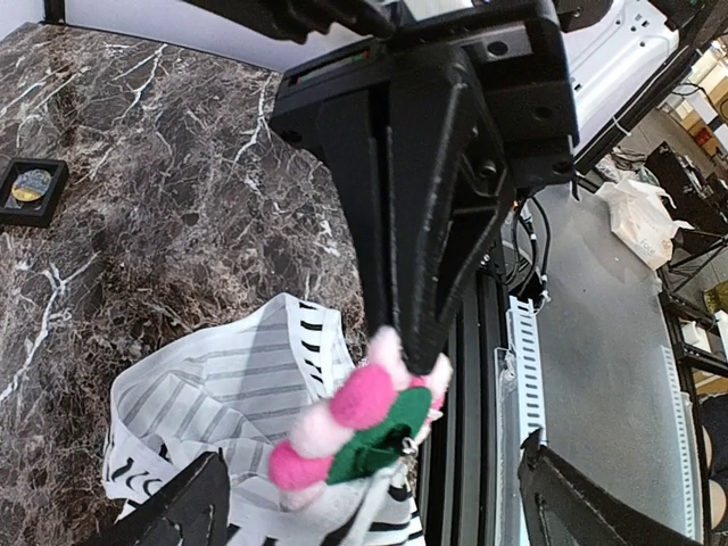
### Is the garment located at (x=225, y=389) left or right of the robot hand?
left

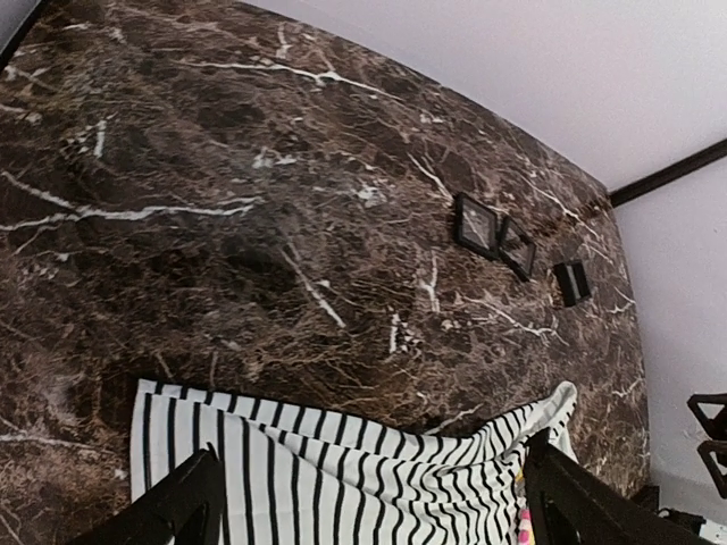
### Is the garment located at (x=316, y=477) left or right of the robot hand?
left

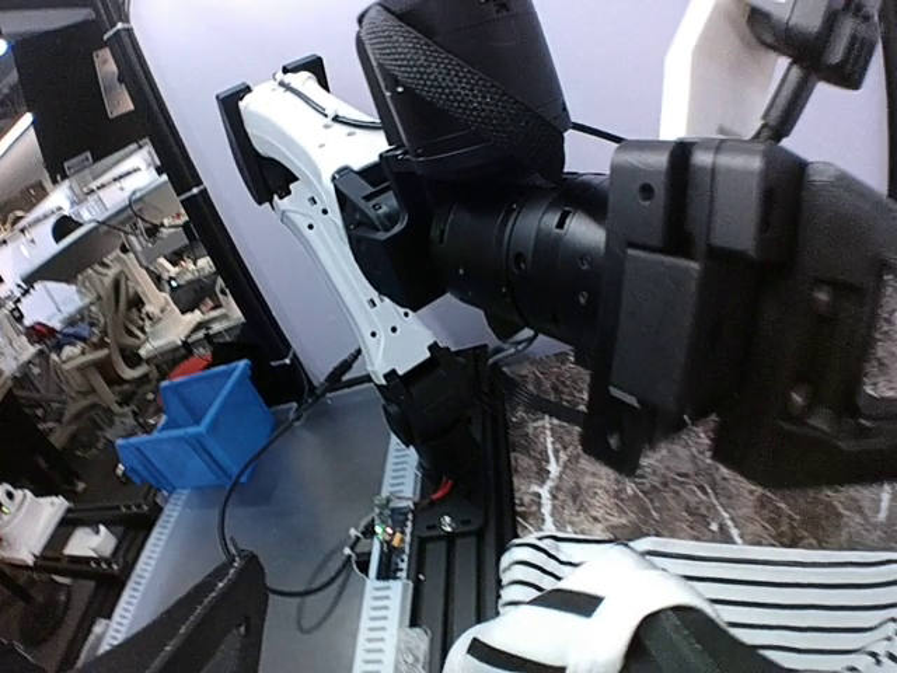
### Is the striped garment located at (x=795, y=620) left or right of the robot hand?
right

